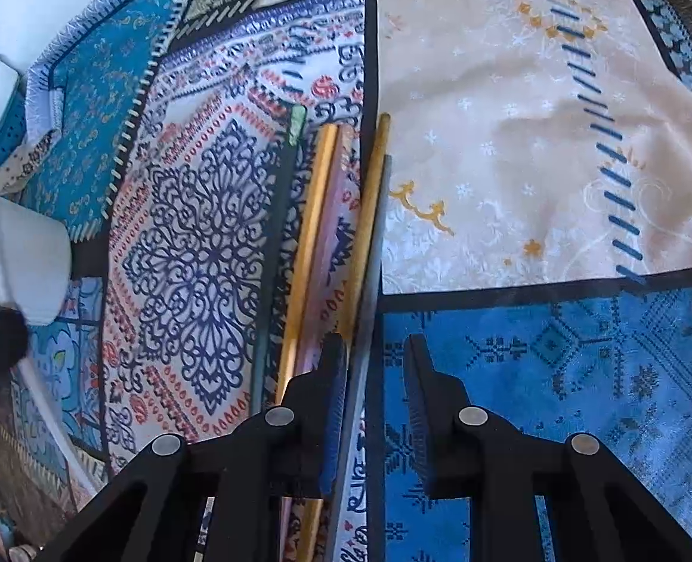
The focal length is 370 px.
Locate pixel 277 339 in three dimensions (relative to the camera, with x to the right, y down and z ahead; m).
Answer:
(-0.029, 0.025, 0.151)

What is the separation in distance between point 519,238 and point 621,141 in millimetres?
65

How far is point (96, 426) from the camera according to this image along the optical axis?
18.3 centimetres

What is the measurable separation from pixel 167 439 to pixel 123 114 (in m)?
0.26

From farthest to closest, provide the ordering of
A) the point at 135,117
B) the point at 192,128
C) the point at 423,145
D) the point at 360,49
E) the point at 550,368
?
the point at 135,117 → the point at 192,128 → the point at 360,49 → the point at 423,145 → the point at 550,368

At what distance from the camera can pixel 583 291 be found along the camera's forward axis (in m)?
0.12

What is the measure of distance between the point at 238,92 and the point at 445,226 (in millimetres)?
138

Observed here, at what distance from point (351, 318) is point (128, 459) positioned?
0.16 metres

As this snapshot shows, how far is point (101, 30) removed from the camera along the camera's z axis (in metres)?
0.26

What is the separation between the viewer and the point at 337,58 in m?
0.17

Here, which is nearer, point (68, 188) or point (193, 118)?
point (193, 118)

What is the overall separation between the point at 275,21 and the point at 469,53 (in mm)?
127

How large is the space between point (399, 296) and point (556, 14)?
0.15 m

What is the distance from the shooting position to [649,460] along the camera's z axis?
94mm

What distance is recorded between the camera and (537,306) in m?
0.12

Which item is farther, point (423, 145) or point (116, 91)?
point (116, 91)

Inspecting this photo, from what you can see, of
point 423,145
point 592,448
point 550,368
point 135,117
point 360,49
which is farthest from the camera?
point 135,117

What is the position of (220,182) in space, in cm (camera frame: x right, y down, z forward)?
(-6.5, -4.9, 17.5)

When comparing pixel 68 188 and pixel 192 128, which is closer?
pixel 192 128

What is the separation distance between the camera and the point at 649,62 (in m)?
0.11

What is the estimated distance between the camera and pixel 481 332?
12.6cm

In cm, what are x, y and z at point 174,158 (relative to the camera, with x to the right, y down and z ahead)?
(-10.0, -6.9, 18.8)

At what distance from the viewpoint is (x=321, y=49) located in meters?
0.17
